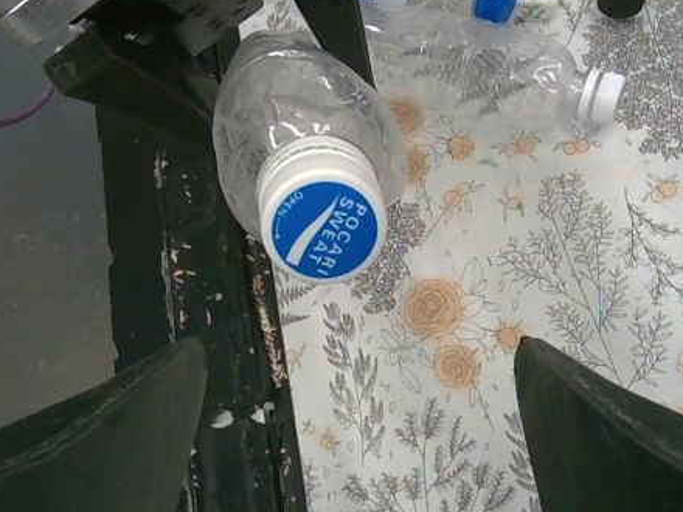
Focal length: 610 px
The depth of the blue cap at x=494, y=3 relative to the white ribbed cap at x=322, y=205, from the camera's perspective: farther.
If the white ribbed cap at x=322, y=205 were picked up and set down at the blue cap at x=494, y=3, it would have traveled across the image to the right.
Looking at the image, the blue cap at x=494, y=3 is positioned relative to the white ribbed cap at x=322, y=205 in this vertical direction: up.
